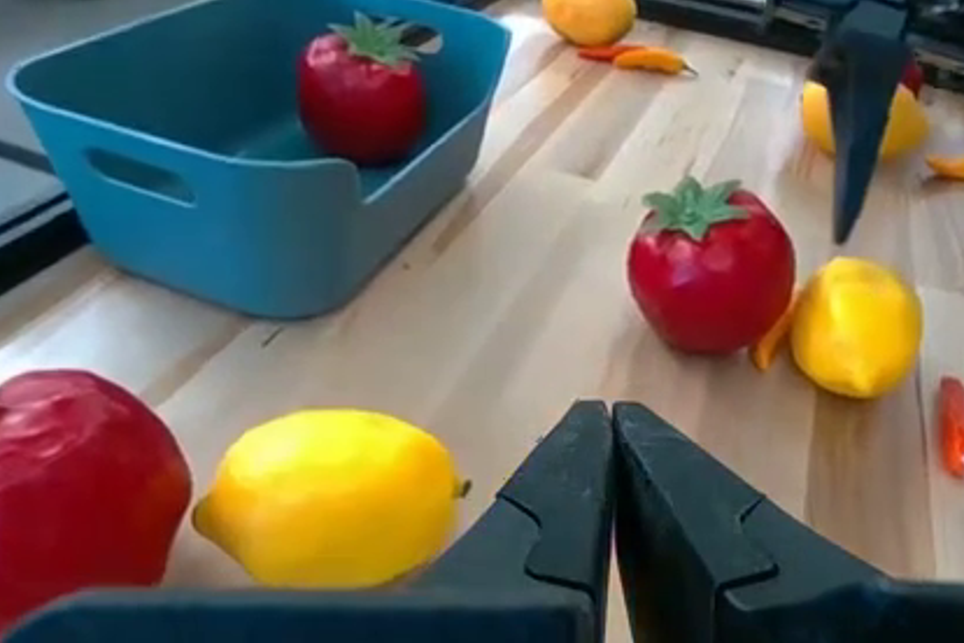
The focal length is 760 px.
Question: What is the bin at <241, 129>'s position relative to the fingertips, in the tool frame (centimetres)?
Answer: 17.7 to the left, 0.8 up, 31.7 forward

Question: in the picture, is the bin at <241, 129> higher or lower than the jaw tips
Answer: higher

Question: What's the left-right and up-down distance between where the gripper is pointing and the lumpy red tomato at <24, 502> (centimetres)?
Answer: 12.4 to the left, 4.0 down

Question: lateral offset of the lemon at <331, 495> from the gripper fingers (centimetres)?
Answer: 6.6 to the left

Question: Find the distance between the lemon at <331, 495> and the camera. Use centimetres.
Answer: 19.4

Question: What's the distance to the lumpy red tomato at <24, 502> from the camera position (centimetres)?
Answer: 16.3

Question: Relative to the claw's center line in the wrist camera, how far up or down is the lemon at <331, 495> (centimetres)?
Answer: 5.6 down

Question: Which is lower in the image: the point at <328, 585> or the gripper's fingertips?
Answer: the point at <328, 585>

